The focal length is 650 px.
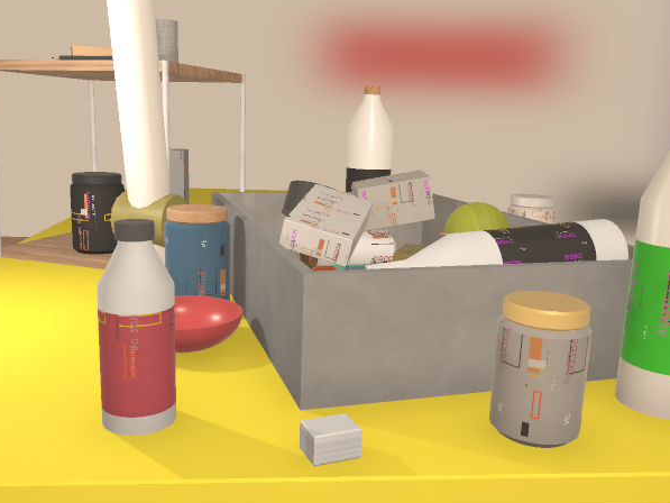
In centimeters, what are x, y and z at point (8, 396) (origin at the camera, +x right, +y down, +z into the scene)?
(-28.4, 12.6, 56.3)

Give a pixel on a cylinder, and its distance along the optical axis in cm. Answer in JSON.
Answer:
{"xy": [167, 39], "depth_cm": 110.3}

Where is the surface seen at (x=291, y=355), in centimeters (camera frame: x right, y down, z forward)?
(-3.9, 9.3, 58.5)

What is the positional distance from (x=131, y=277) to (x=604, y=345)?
17.85 inches

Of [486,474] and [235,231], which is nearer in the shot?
[486,474]

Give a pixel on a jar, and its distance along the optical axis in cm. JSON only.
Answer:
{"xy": [540, 368], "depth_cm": 49.3}

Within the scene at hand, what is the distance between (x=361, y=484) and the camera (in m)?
0.46

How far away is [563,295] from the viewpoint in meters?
0.54

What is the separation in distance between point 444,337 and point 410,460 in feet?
0.46

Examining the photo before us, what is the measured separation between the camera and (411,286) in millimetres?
568

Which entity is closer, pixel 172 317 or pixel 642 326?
pixel 172 317

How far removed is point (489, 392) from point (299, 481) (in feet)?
0.77

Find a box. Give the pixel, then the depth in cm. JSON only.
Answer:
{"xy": [397, 199], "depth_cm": 105.7}

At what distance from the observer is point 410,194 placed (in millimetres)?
1057

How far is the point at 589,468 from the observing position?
482 mm

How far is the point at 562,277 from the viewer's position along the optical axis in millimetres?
615

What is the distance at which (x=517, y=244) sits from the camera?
0.67 m

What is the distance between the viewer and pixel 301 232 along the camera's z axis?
0.80 meters

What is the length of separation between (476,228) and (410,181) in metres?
0.34

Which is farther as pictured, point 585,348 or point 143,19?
point 143,19
